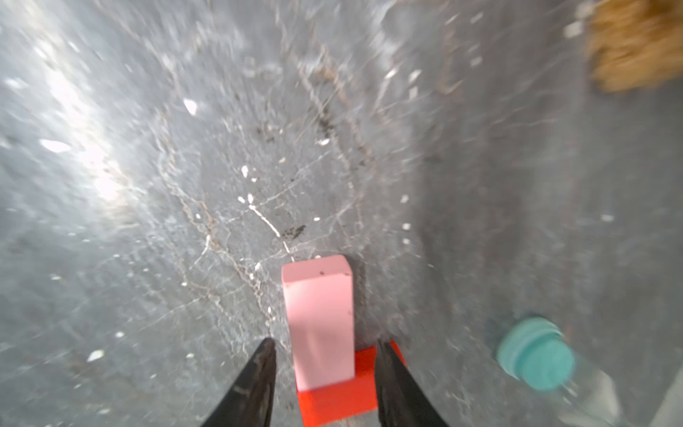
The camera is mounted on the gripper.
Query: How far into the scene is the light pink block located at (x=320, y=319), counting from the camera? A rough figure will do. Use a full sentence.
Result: The light pink block located at (x=320, y=319) sits 108 millimetres from the camera.
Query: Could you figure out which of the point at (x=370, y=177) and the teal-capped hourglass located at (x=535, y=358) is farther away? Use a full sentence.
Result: Of the point at (x=370, y=177) and the teal-capped hourglass located at (x=535, y=358), the more remote from the camera is the teal-capped hourglass located at (x=535, y=358).
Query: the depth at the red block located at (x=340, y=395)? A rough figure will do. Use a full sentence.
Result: The depth of the red block located at (x=340, y=395) is 125 millimetres.
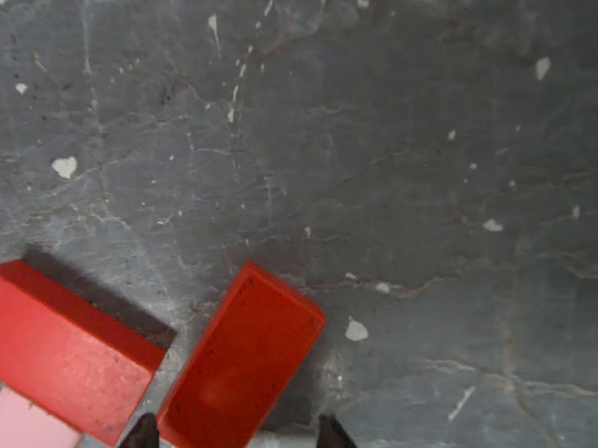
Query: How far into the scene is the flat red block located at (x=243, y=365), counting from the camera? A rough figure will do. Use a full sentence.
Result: The flat red block located at (x=243, y=365) sits 98 millimetres from the camera.
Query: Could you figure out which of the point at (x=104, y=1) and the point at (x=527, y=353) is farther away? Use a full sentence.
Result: Of the point at (x=104, y=1) and the point at (x=527, y=353), the more remote from the camera is the point at (x=527, y=353).
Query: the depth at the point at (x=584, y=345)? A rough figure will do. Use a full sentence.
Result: The depth of the point at (x=584, y=345) is 131 millimetres.
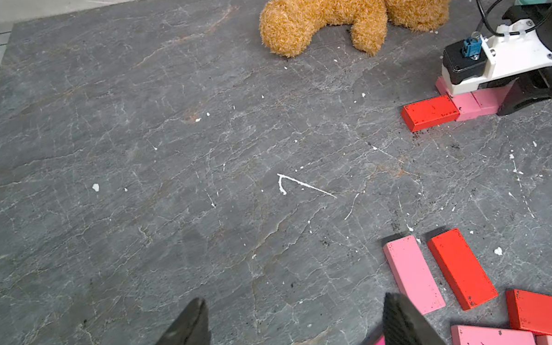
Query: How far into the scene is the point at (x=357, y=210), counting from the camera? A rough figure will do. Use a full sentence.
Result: The point at (x=357, y=210) sits 315 millimetres from the camera.
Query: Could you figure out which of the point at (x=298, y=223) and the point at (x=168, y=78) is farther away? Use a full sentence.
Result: Of the point at (x=298, y=223) and the point at (x=168, y=78), the more remote from the camera is the point at (x=168, y=78).
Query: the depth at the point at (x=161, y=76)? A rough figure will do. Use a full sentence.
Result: The depth of the point at (x=161, y=76) is 425 millimetres.
